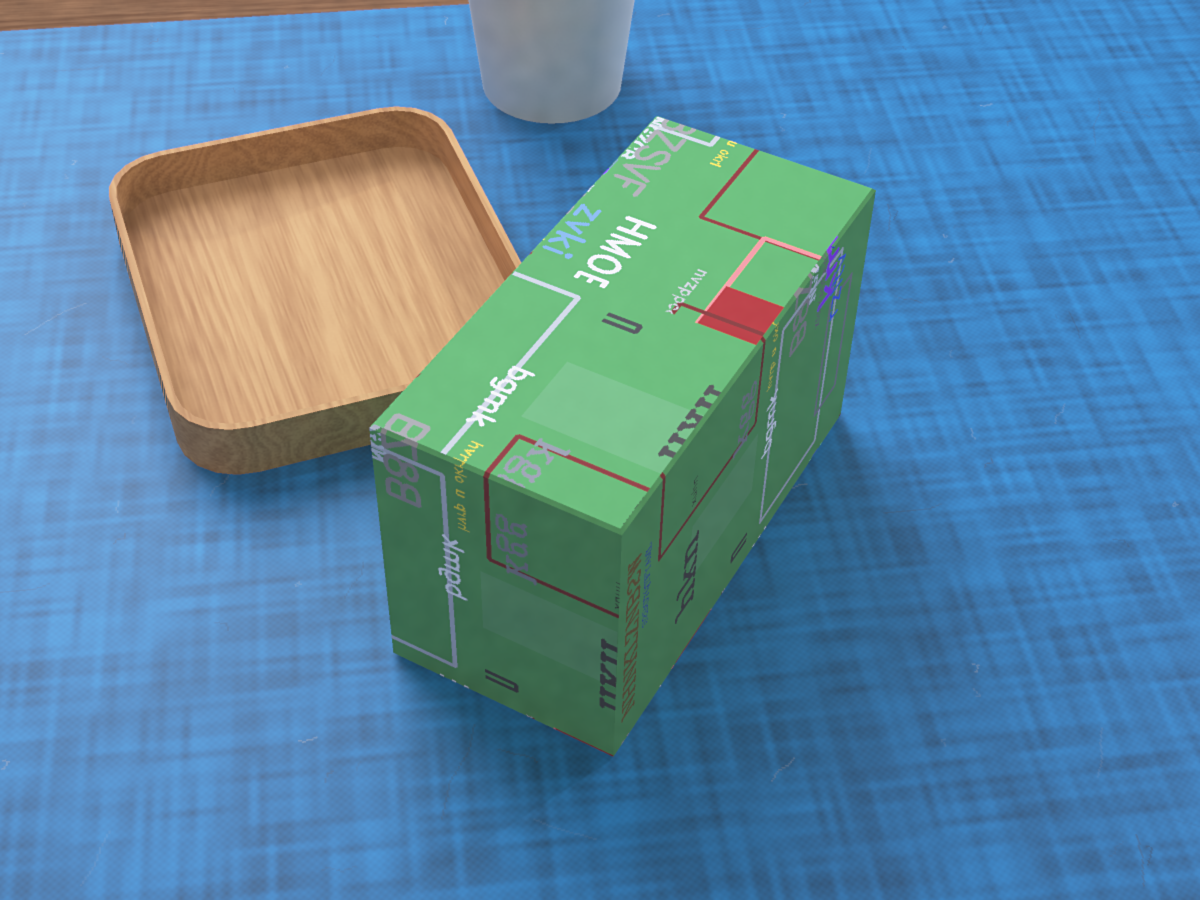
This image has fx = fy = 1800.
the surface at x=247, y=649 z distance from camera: 430 mm
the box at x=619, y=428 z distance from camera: 375 mm
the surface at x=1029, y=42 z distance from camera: 619 mm
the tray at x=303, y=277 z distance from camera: 521 mm
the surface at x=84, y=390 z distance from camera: 491 mm
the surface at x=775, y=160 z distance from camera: 440 mm
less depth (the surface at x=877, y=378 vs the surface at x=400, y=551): the surface at x=400, y=551
